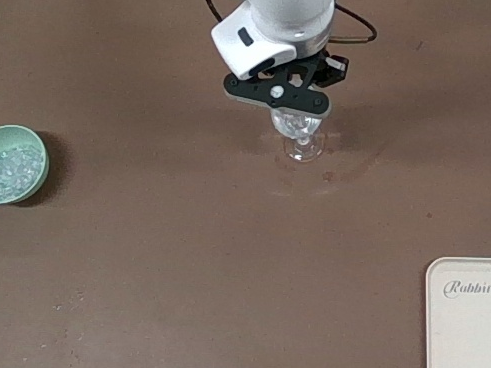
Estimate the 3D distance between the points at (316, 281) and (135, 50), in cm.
53.6
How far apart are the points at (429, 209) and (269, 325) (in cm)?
31.7
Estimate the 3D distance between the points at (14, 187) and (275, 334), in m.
0.492
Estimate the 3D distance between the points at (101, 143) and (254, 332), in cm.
42.2
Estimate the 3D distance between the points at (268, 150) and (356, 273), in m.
0.257
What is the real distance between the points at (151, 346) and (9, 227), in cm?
31.9
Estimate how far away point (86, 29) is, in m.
1.227
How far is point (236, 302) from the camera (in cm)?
104.6
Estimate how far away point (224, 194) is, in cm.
110.7
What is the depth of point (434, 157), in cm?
112.0
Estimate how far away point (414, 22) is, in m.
1.210
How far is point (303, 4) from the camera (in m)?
0.599
